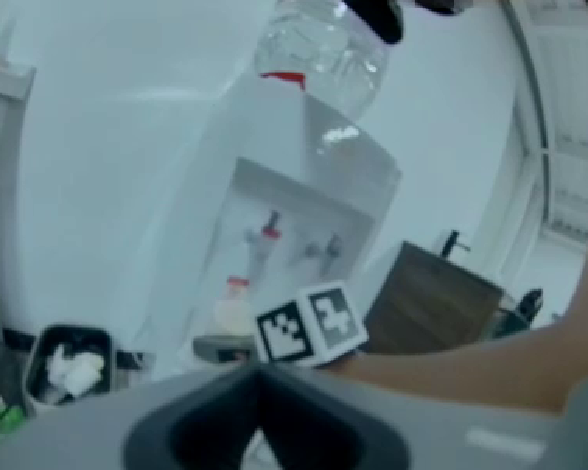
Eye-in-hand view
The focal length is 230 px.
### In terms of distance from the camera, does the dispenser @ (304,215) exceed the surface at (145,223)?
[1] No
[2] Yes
[1] No

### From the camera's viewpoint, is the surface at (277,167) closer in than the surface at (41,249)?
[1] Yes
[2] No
[1] Yes

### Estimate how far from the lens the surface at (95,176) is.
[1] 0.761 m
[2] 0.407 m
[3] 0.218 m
[2] 0.407 m

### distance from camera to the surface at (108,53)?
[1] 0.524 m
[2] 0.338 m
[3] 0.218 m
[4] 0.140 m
[2] 0.338 m

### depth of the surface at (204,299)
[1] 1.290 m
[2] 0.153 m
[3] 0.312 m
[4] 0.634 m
[3] 0.312 m

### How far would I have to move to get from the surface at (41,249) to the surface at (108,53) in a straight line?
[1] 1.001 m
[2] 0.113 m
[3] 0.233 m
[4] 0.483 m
[4] 0.483 m

